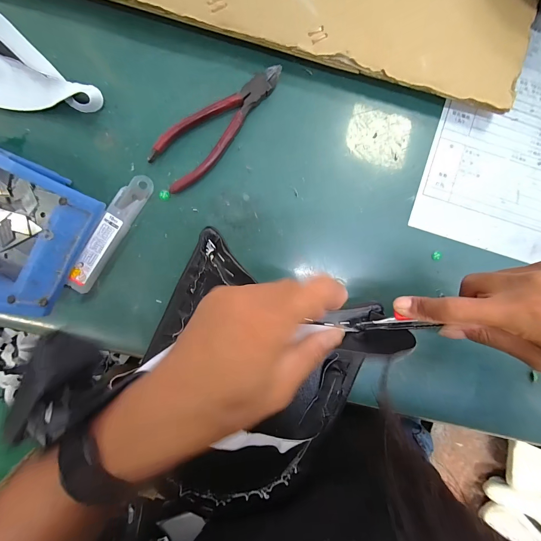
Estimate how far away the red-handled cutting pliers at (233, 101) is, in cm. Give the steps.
Edge pixels: (148, 159), (282, 69)
True size parallel to the image plane ≈ 15.9 cm
Size in the image = √((282 − 148)² + (159 − 69)²) = 161 px
Focal length ≈ 270 px
Distance from the camera = focal length × true size ÷ size in the image = 270 × 15.9 ÷ 161 = 26.7 cm
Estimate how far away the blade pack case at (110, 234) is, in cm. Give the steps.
Edge pixels: (145, 175), (72, 289)
True size parallel to the image plane ≈ 13.2 cm
Size in the image = √((145 − 72)² + (289 − 175)²) = 135 px
Distance from the camera = focal length × true size ÷ size in the image = 270 × 13.2 ÷ 135 = 26.4 cm
